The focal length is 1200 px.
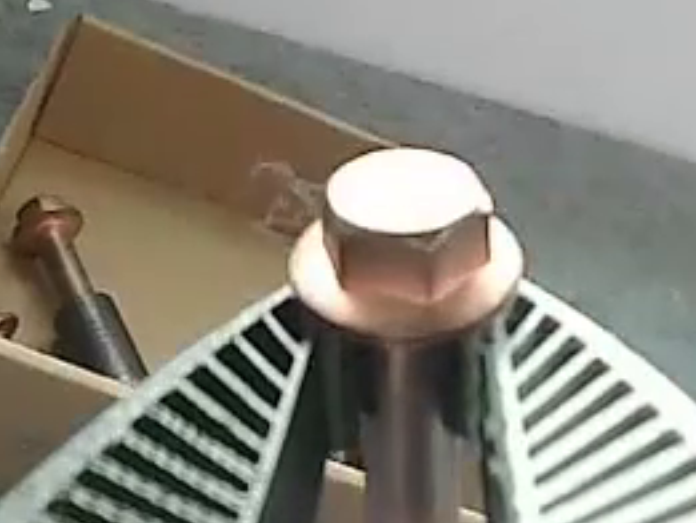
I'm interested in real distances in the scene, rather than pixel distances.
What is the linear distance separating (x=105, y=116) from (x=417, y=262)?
1.022 feet

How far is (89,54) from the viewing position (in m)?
0.394

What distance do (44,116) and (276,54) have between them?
146 millimetres

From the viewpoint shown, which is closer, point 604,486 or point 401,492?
point 604,486

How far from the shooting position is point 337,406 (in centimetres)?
12.4

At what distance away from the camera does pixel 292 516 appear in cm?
11.1

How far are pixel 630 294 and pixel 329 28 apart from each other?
178mm

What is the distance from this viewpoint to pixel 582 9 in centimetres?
55.4

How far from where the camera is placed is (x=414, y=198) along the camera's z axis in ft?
0.384

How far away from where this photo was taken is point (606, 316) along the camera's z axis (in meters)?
0.497

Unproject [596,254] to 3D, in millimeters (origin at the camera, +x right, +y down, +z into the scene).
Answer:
(109, -3, 527)

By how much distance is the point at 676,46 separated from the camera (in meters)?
0.578

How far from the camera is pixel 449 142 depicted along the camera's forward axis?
0.541 m

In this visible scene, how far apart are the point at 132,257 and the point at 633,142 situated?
12.48 inches

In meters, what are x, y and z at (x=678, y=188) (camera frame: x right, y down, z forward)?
(0.169, -0.037, 0.606)

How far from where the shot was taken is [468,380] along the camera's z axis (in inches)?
4.69

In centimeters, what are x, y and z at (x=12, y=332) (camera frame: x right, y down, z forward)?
(-9.2, 1.9, 34.2)

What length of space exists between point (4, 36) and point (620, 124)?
0.307 m

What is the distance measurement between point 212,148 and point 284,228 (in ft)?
0.135
